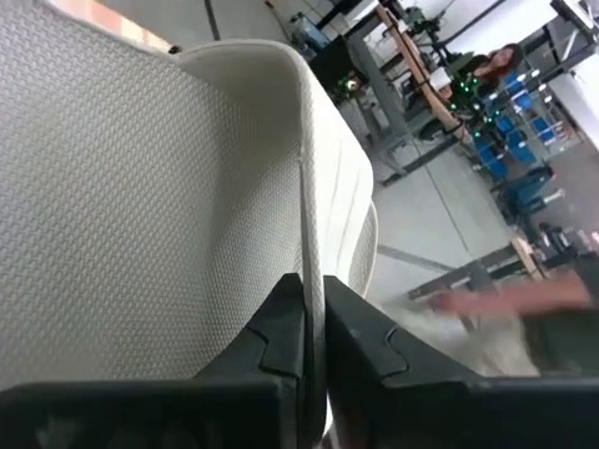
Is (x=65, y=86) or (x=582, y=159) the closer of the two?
(x=65, y=86)

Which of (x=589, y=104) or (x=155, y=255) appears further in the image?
(x=589, y=104)

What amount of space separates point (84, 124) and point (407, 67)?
366.8 cm

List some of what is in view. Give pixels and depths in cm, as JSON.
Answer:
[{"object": "dotted footbed", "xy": [70, 226], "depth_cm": 13.3}]

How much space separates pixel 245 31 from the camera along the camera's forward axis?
3.156 metres

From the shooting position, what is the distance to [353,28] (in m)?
3.497

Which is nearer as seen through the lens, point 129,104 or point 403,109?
point 129,104

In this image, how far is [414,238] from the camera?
3575 millimetres

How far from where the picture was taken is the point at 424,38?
11.449 ft

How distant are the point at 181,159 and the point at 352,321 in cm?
10.2

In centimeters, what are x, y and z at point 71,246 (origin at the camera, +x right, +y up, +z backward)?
(-7.6, -0.7, -13.2)

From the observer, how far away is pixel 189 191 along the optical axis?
0.154m

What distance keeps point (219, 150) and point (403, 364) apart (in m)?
0.119

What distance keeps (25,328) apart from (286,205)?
103 mm

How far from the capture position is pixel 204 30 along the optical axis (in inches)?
106.38

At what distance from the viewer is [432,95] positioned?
9.767 feet

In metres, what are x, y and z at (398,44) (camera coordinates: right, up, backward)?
(0.780, 1.425, -3.232)

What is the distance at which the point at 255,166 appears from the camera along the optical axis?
0.166 m
